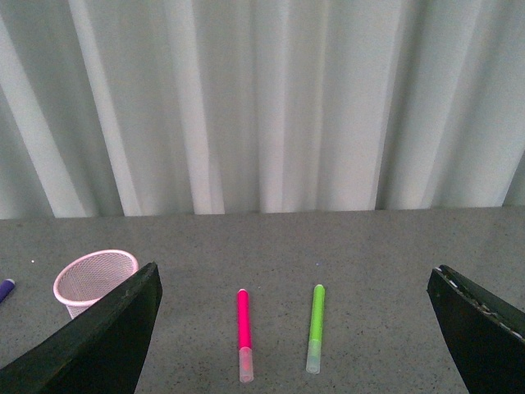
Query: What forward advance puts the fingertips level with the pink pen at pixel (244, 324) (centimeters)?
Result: Approx. 20.9cm.
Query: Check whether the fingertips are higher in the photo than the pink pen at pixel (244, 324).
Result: Yes.
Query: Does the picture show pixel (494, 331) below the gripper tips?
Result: Yes.
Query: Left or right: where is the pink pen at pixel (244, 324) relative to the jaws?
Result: Left, judging by the image.
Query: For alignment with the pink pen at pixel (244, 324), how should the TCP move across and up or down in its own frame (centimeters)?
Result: Shift 3.3cm left and 27.9cm down.
